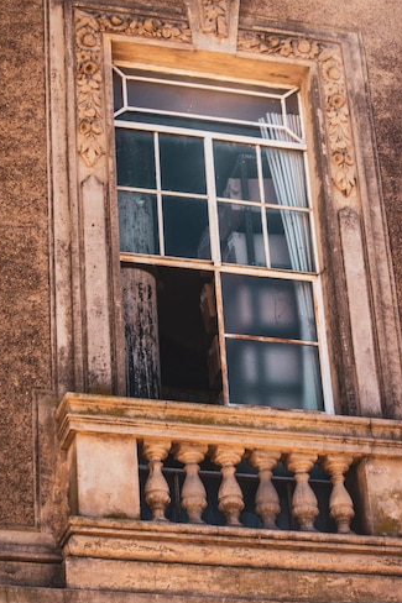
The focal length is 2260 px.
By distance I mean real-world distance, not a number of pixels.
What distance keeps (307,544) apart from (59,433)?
1.44 metres

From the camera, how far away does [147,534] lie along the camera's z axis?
1167 cm

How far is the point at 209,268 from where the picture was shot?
1345 cm

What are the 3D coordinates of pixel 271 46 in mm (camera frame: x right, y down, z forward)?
(449, -1625, 14387)

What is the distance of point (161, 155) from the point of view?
13898 mm

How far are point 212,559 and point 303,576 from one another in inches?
20.3

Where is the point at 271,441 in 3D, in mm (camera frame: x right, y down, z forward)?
(383, 762, 12281)

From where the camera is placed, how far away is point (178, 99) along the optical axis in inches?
561

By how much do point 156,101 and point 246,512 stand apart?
3013 mm

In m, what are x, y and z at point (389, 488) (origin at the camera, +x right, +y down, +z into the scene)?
(1.04, 1.04, 12.51)

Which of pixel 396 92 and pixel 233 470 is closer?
pixel 233 470

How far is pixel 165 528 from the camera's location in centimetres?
1174

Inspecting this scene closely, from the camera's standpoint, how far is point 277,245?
13808 mm

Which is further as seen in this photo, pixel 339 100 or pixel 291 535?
pixel 339 100

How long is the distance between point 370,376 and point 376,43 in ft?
8.76

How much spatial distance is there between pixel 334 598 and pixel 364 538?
1.36 ft

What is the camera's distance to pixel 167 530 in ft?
38.6

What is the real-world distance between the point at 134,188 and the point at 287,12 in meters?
1.82

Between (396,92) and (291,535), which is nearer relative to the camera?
(291,535)

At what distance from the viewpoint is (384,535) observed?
12.3 metres

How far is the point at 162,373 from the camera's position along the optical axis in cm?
1306
